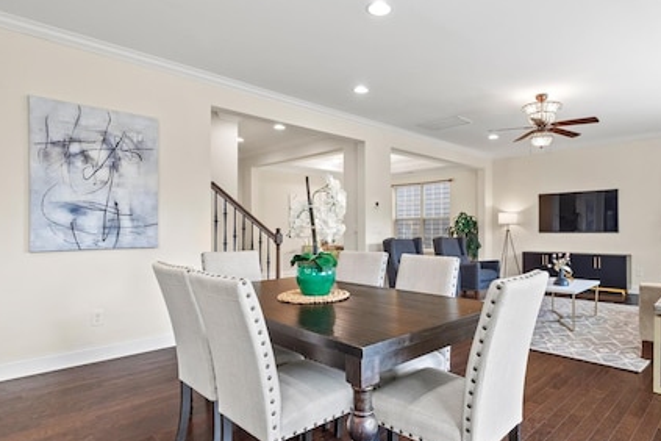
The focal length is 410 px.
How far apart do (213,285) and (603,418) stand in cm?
234

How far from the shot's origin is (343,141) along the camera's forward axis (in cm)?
612

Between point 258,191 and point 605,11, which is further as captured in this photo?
point 258,191

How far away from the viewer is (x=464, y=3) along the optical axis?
108 inches

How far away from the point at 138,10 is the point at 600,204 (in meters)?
6.97

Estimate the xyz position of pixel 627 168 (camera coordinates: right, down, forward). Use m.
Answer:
(4.93, -0.87, 6.26)

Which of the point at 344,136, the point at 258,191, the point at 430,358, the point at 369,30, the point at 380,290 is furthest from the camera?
the point at 258,191

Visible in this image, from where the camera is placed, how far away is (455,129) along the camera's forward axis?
6.04m

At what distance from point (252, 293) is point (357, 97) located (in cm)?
379

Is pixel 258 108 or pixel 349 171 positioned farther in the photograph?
pixel 349 171

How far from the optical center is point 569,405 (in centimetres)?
241

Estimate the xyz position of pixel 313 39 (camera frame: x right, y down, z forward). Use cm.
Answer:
(-11, -144, 341)

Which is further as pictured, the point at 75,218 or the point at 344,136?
the point at 344,136

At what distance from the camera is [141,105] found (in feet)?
12.8

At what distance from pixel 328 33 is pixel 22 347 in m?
3.31

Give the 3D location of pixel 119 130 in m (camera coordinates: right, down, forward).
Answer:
(-1.73, -0.74, 3.75)

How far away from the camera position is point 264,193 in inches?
359

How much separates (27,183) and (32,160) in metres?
0.18

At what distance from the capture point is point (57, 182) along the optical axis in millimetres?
3474

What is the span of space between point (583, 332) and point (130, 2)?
4.88 metres

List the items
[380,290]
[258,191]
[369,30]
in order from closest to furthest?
1. [380,290]
2. [369,30]
3. [258,191]

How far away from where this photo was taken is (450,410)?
1410 millimetres

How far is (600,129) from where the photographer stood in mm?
5790
